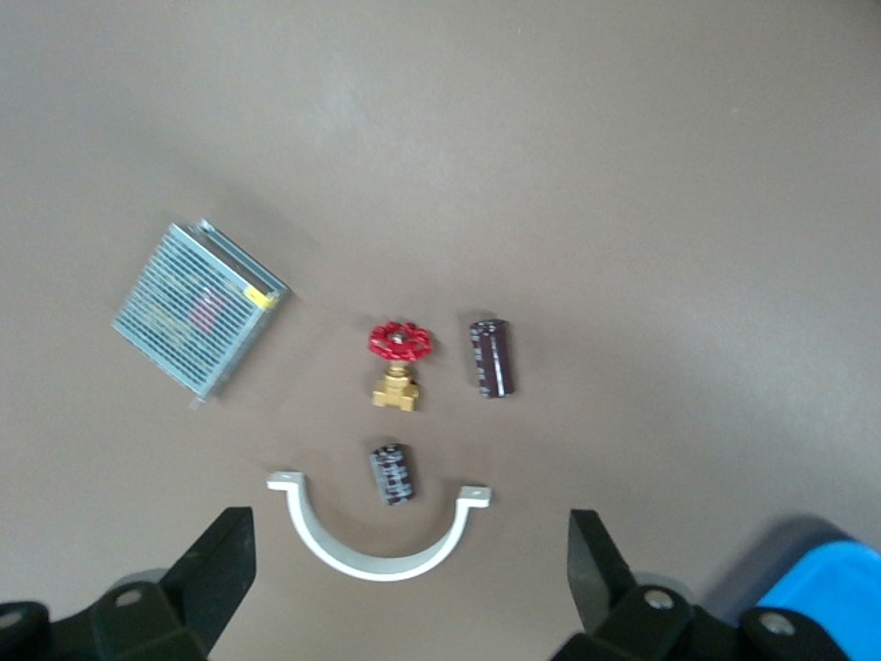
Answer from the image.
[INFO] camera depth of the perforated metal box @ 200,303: 45 centimeters
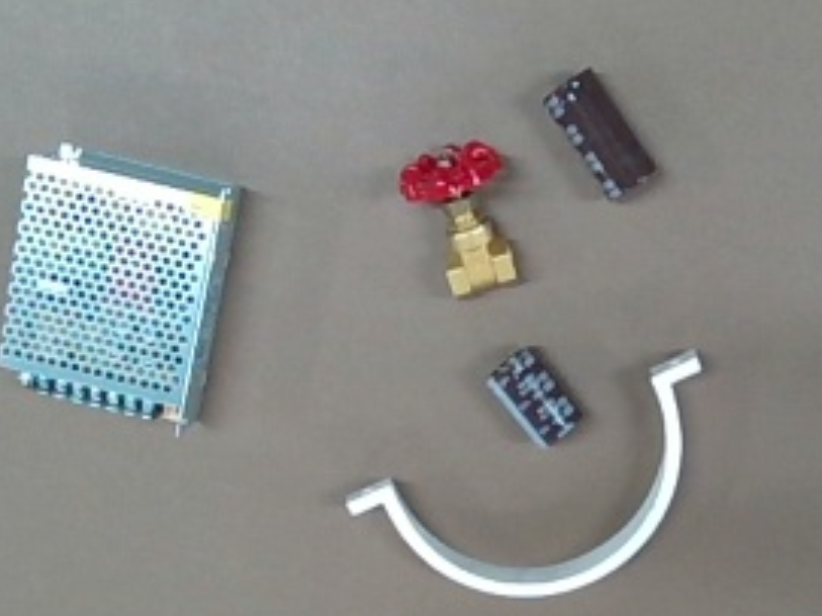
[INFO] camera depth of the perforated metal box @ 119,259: 59 centimeters
